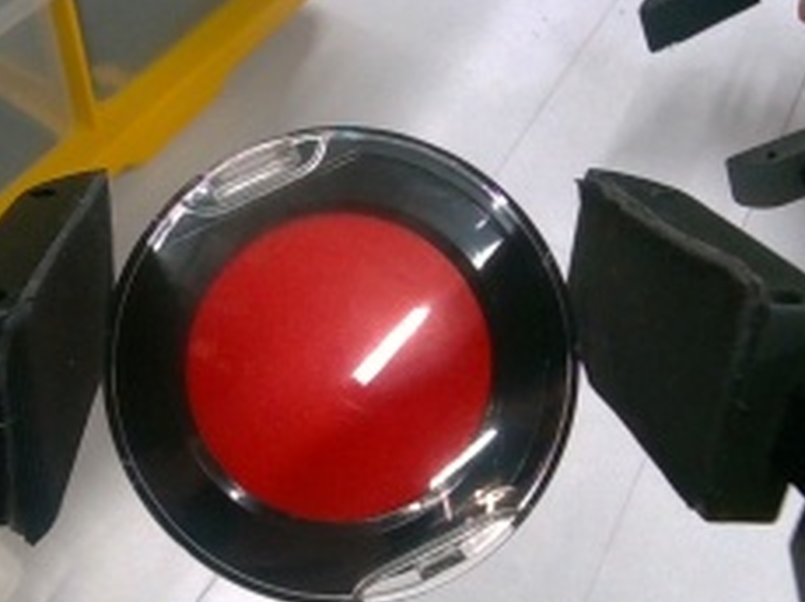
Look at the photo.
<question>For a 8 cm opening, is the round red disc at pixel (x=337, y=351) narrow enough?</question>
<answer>Yes.</answer>
